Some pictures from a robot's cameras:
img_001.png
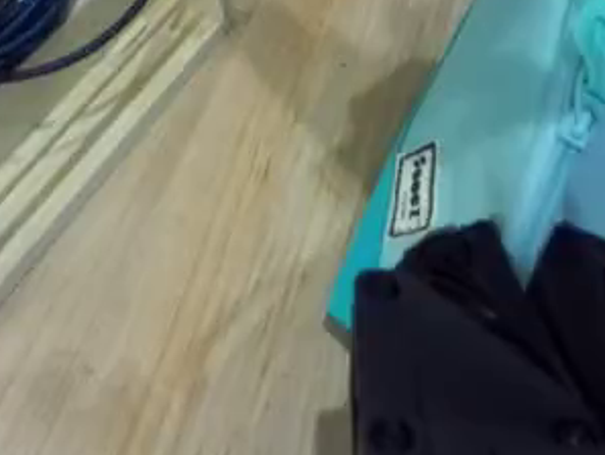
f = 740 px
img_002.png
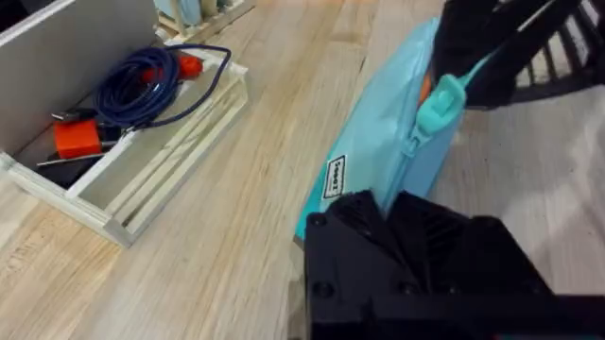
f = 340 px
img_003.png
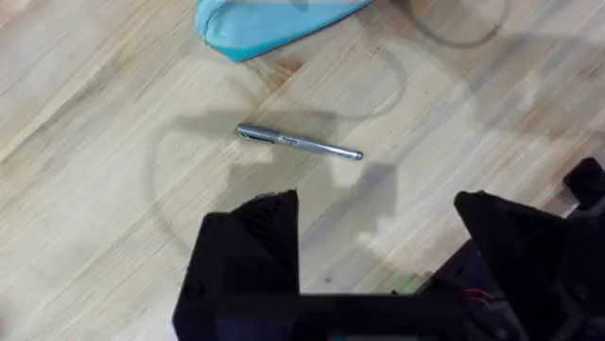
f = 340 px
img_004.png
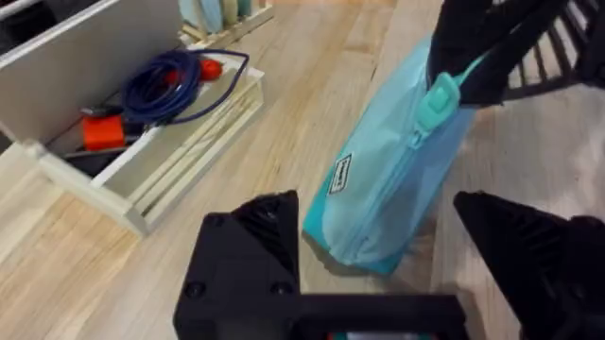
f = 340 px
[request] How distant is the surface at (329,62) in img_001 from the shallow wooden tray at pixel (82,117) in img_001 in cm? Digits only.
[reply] 11.0
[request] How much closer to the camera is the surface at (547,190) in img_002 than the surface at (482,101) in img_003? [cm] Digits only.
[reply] 10.8
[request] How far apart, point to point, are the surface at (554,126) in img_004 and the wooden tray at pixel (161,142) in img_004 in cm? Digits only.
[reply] 38.7
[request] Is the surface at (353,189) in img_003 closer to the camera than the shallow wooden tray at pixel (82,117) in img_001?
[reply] no
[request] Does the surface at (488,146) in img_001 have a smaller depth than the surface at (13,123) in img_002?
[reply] yes
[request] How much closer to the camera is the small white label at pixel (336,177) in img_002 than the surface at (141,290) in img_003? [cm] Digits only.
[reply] 15.2
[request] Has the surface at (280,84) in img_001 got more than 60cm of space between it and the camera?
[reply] no
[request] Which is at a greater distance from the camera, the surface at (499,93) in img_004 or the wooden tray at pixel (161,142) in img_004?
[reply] wooden tray at pixel (161,142) in img_004
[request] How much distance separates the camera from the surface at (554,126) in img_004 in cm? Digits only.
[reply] 35.4
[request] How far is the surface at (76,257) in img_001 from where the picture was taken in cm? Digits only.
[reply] 28.9
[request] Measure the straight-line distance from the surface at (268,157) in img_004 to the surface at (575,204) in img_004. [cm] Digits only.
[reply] 27.5
